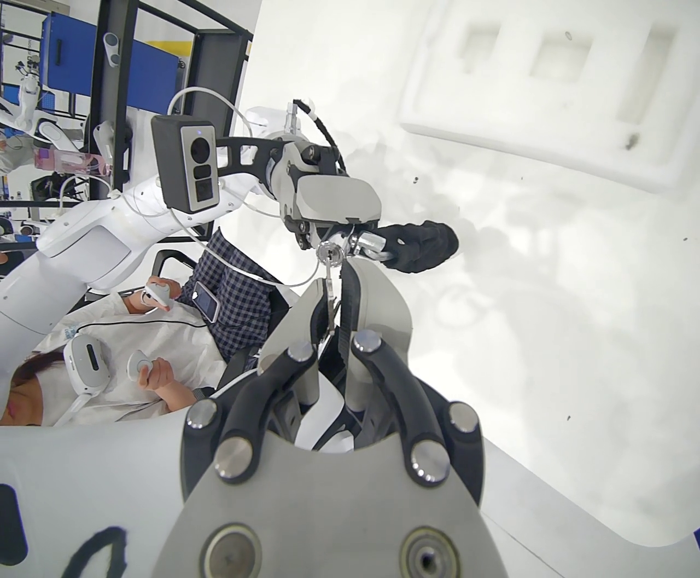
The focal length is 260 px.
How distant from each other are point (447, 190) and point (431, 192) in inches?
0.89

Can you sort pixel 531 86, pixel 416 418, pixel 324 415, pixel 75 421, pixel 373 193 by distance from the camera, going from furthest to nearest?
pixel 75 421 > pixel 324 415 > pixel 531 86 > pixel 373 193 > pixel 416 418

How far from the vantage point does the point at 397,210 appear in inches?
16.25

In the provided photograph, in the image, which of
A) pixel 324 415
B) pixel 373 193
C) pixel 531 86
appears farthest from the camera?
pixel 324 415

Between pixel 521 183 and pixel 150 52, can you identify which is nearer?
pixel 521 183

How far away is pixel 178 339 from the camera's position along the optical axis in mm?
783

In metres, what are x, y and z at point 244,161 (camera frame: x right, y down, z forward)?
(-0.106, -0.128, 0.272)

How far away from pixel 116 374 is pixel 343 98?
2.756 ft

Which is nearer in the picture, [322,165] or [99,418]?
[322,165]

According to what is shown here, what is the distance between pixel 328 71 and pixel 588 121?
393mm

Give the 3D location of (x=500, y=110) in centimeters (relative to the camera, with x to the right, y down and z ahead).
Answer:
(18.2, -19.9, 28.8)

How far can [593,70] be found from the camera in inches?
9.26

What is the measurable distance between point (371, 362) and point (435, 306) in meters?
0.348

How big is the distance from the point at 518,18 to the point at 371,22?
0.223m

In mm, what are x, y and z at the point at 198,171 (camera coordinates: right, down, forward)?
(-113, -85, 198)

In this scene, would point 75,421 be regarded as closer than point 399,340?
No

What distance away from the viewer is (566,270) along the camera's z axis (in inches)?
11.88

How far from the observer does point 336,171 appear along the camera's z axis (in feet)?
0.667

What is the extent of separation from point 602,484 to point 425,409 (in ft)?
1.500

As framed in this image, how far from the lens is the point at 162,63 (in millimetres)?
1506

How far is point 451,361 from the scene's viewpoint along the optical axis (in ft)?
1.308

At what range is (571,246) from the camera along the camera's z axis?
29.5cm

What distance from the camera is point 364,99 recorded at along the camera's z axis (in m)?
0.412
